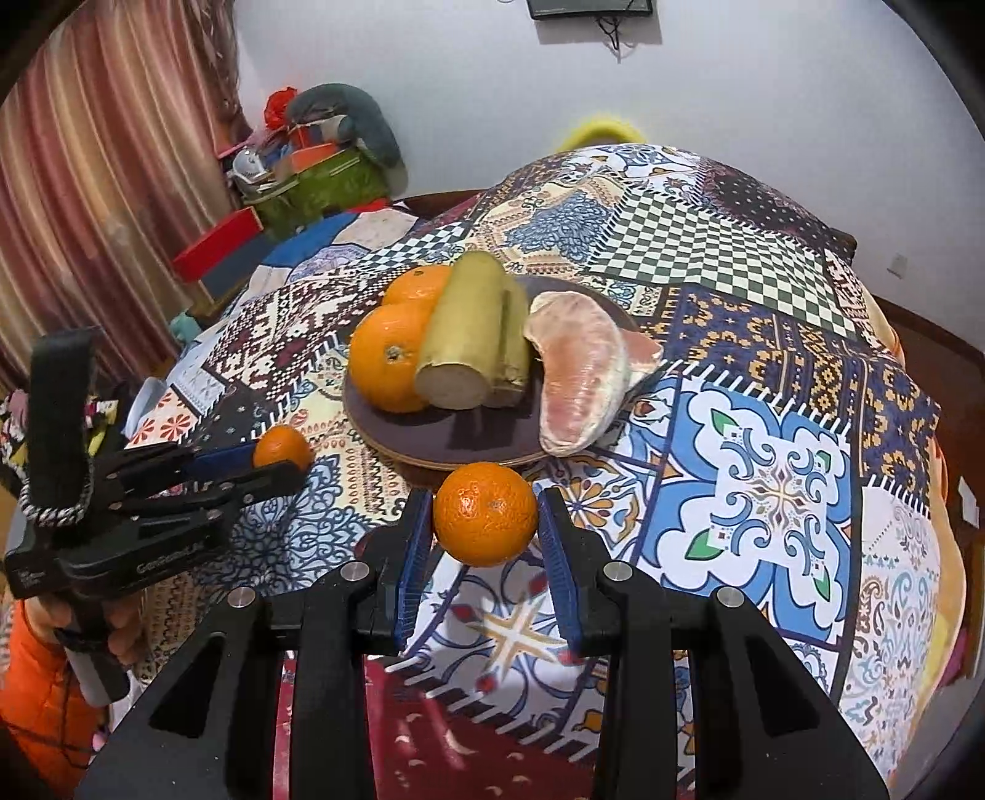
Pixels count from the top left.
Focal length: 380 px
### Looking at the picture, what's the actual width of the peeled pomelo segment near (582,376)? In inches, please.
Best guess: 1.7 in.

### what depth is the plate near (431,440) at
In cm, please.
It's roughly 20.7 cm from the lens.

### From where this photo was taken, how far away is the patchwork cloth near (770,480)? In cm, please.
Looks like 14.9 cm.

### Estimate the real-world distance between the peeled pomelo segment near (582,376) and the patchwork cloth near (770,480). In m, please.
The distance is about 0.114 m.

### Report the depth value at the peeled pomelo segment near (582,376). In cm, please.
Around 17.3 cm.

